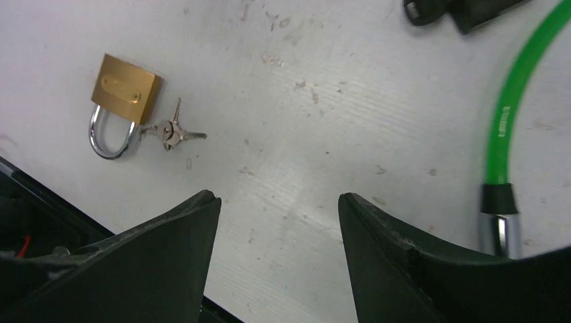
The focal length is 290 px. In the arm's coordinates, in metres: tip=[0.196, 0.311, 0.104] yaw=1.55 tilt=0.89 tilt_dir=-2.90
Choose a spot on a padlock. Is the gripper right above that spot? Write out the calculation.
Padlock: at (127, 85)
Where the gripper would land: (315, 180)
Offset right in the picture ≈ -0.179 m
Offset up in the picture ≈ 0.087 m
Picture right, in the arm's axes = (cos(yaw), sin(yaw)) = (cos(1.55), sin(1.55)) = (0.021, 1.000)
Picture up, in the arm's axes = (-sin(yaw), cos(yaw)) = (-1.000, 0.021)
Move = offset right * picture right + offset up * picture up = -0.179 * (0.021, 1.000) + 0.087 * (-1.000, 0.021) = (-0.091, -0.177) m
New position = tip + move = (0.196, 0.311) + (-0.091, -0.177) = (0.105, 0.134) m
Length of the move = sqrt((-0.091)^2 + (-0.177)^2) = 0.199 m
Lined up (within 0.02 m)? 0.199 >= 0.02, so no
